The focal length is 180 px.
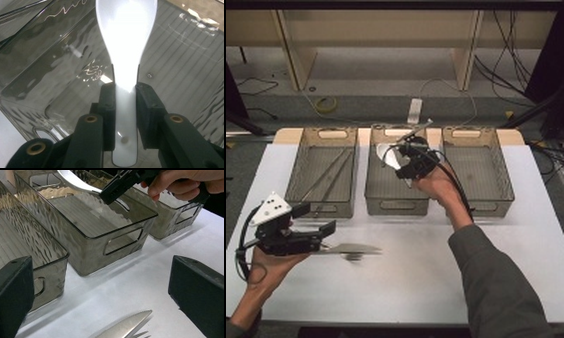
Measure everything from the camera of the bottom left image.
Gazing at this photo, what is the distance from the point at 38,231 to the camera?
24.1 cm

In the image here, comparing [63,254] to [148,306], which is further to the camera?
[148,306]

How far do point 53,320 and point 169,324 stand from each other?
6.02 inches

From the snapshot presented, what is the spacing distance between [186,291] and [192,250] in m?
0.337

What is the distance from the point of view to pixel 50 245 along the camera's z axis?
229 mm

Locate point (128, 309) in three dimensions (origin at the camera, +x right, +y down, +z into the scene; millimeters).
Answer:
(21, 76, 255)

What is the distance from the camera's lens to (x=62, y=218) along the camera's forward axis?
0.260 metres

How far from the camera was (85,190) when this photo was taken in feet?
0.943

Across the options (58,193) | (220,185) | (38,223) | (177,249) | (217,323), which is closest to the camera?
(217,323)

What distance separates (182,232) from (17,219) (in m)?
0.360

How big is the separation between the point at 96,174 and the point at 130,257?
0.251 metres

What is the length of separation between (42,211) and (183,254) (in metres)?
0.285

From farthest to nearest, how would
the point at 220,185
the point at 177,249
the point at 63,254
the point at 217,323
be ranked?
the point at 177,249 → the point at 220,185 → the point at 63,254 → the point at 217,323

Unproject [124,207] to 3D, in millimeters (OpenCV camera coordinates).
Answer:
(22, -84, 335)

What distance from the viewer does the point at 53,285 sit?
0.211 metres

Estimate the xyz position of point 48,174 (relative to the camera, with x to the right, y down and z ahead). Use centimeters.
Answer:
(-14.9, -18.8, 41.1)

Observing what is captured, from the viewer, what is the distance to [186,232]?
0.452 metres

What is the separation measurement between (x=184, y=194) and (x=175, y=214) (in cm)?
9.1

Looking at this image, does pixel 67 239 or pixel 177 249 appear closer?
pixel 67 239

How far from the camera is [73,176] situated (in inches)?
12.03

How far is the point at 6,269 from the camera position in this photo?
0.247ft

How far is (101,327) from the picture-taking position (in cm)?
22.6

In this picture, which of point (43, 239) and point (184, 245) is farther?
point (184, 245)
